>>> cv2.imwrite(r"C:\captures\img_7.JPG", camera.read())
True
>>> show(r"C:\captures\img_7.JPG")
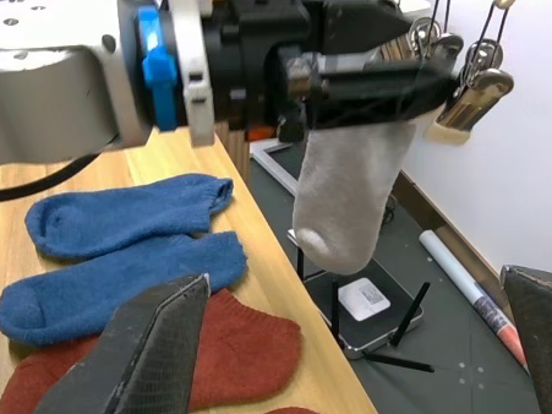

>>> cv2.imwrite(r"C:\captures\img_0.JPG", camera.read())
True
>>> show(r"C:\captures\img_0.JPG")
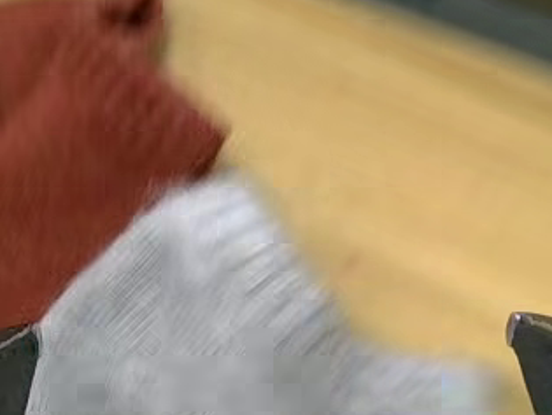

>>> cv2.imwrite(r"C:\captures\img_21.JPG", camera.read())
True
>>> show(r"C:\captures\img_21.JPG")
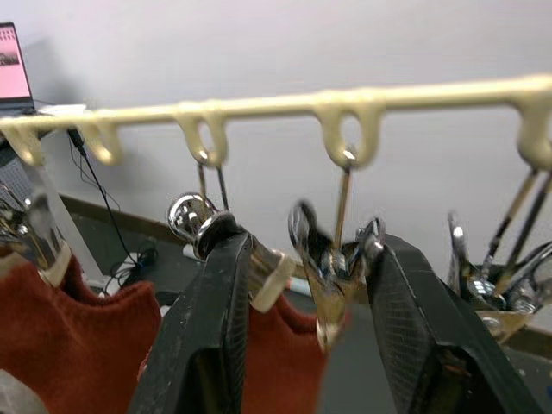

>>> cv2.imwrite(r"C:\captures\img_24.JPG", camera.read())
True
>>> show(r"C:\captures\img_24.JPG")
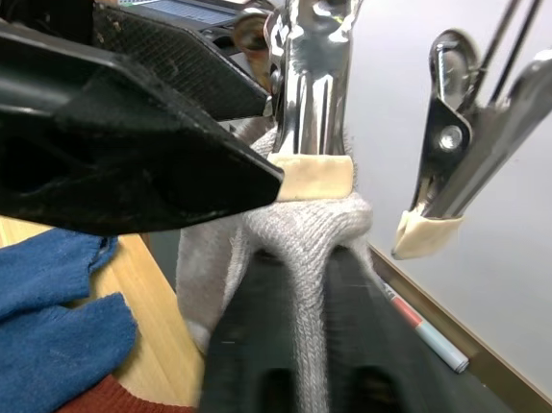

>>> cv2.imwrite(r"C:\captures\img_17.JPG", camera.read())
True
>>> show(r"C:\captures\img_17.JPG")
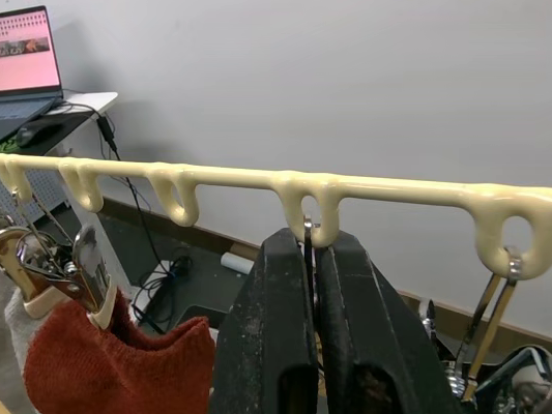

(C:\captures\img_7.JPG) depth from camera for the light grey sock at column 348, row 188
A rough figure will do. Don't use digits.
Twenty-seven centimetres
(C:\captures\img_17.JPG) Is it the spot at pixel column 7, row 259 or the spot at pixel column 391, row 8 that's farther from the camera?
The spot at pixel column 391, row 8
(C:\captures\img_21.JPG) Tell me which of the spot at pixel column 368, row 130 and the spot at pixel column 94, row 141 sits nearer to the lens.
The spot at pixel column 368, row 130
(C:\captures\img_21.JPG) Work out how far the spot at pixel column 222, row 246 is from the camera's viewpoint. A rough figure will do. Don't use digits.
Nine centimetres
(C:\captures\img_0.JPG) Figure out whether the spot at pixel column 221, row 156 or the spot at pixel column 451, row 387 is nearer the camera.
The spot at pixel column 451, row 387
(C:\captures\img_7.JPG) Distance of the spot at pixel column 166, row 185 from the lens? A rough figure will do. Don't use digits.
Forty-eight centimetres
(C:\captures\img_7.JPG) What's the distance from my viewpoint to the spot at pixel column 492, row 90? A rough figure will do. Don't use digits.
Twenty centimetres
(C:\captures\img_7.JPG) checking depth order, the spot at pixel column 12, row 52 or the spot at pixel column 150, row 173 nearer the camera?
The spot at pixel column 12, row 52
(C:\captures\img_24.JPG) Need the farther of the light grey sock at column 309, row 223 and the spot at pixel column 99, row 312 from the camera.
The spot at pixel column 99, row 312
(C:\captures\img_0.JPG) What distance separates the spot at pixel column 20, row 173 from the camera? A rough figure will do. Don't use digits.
Fourteen centimetres
